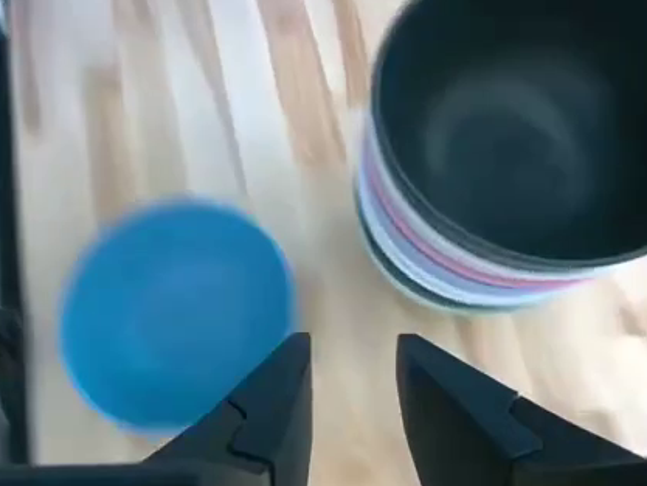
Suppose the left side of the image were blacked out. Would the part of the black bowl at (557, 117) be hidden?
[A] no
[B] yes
A
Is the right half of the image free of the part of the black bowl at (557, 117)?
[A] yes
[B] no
B
